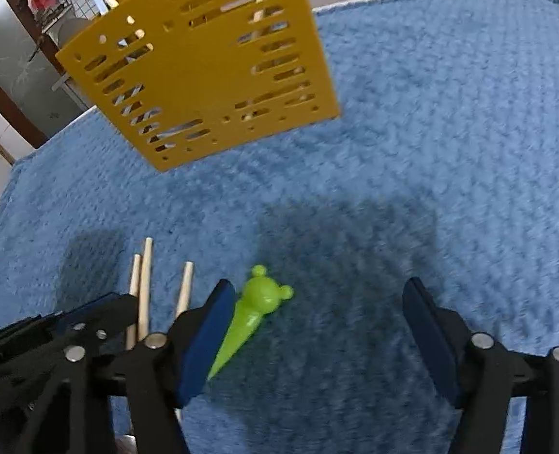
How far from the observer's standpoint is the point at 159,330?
0.536ft

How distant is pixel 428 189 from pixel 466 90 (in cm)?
9.1

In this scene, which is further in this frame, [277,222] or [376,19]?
[376,19]

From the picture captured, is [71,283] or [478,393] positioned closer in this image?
[478,393]

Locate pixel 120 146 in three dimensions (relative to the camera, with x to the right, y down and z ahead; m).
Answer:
(-0.172, -0.080, 0.276)

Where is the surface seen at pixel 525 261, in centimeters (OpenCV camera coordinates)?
(11.7, 2.0, 10.7)

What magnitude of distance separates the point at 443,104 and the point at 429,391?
17.1 centimetres

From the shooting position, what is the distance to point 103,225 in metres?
0.228

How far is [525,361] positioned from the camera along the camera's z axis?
0.060 meters

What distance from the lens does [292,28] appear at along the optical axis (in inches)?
5.18

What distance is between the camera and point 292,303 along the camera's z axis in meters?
0.144

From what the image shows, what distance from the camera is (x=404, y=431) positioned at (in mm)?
98

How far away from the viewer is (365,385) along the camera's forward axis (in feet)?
0.376

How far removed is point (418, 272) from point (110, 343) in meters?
0.198

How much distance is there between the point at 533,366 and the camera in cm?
5.7

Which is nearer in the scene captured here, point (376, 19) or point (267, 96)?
point (267, 96)

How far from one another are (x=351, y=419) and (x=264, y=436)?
0.043 m
